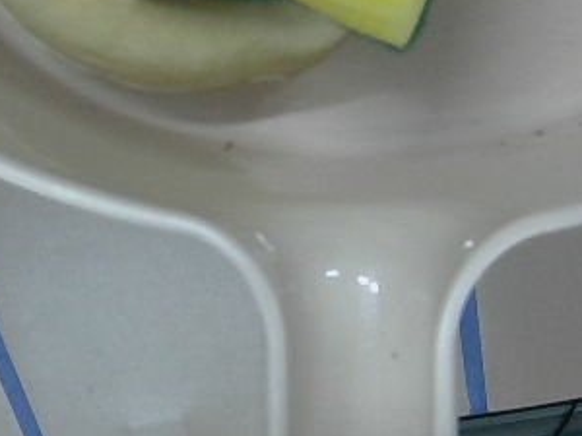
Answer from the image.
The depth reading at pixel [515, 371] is 467 mm.
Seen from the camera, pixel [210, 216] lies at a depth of 158 mm.
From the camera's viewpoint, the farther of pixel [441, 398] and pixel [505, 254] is pixel [505, 254].
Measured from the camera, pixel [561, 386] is 473 mm away.
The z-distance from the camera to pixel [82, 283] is 430 mm.
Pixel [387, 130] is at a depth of 203 mm.
